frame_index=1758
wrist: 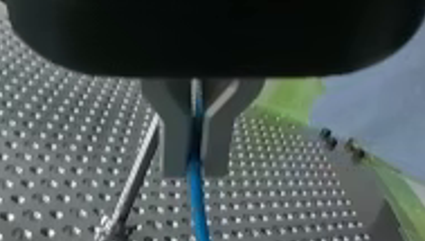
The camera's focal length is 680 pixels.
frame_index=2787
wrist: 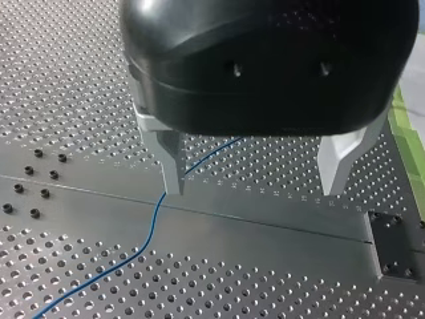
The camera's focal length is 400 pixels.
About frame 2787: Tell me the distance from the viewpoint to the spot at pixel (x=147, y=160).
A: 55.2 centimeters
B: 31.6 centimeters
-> A
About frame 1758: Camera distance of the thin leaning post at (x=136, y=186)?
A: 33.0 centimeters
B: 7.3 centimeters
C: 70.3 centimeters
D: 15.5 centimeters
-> A
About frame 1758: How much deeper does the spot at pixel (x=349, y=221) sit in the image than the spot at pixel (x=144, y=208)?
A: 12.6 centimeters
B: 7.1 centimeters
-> A
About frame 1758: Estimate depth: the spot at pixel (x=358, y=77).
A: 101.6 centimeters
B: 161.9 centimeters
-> A
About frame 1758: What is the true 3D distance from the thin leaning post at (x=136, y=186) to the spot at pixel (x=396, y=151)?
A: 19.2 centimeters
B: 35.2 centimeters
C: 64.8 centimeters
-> C
